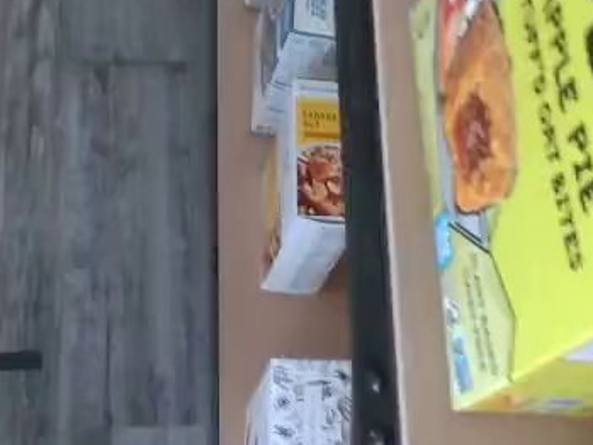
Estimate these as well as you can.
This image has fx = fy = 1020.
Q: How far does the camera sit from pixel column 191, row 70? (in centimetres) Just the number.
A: 119.3
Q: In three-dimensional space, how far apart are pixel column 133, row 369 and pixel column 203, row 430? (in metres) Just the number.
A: 0.095
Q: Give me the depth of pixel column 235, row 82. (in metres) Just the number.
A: 1.111
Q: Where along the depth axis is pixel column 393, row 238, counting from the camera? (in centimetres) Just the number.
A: 35.4
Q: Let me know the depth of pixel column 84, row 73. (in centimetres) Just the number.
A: 117.1
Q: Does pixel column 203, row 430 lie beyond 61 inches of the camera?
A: Nope.
